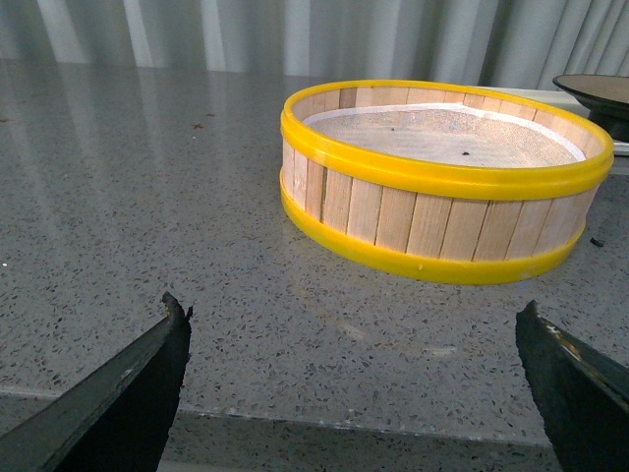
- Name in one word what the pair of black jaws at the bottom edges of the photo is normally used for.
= Grasping
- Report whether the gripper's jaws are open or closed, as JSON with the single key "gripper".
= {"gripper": "open"}
- If I'm looking through this camera, how far away is the steamer basket @ (442, 188)? (Unit: cm) Digits only.
= 19
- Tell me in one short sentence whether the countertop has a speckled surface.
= Yes, the countertop is speckled.
- What is the depth value of the speckled grey table @ (148, 177)? (Unit: cm) Digits only.
= 32
